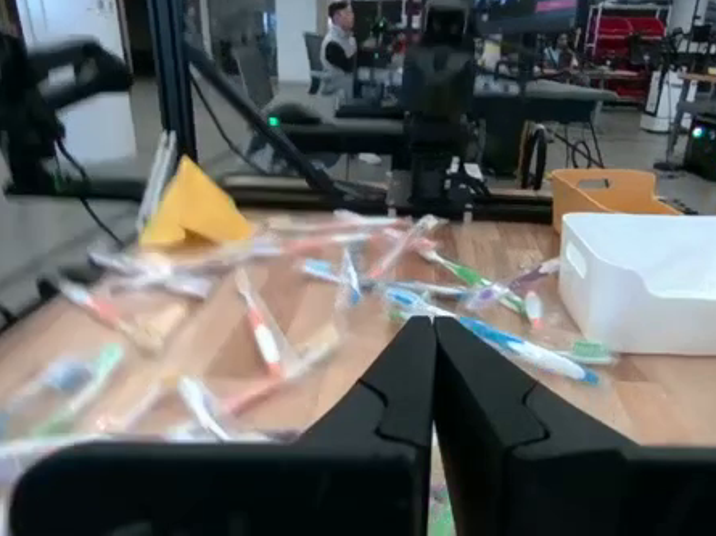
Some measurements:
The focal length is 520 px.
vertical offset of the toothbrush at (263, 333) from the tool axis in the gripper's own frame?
Move the gripper 159 millimeters down.
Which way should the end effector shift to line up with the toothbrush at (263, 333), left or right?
That's left.
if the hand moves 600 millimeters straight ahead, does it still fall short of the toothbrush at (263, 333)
no
